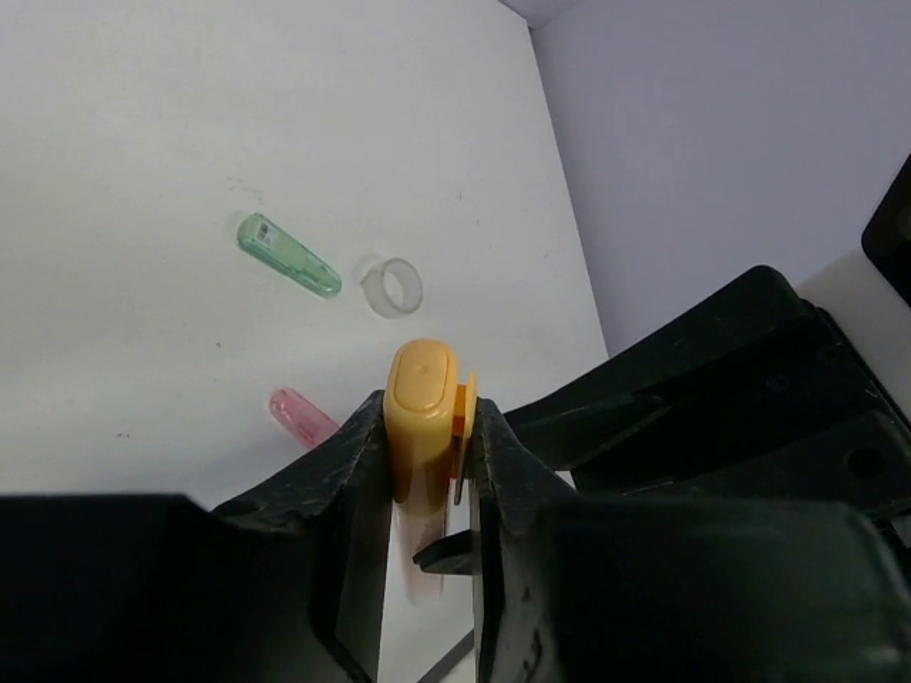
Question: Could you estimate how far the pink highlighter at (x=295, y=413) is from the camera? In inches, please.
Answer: Somewhere near 14.8 inches.

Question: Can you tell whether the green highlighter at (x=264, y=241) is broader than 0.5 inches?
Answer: yes

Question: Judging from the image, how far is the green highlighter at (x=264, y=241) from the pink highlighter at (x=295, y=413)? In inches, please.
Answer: 4.6 inches

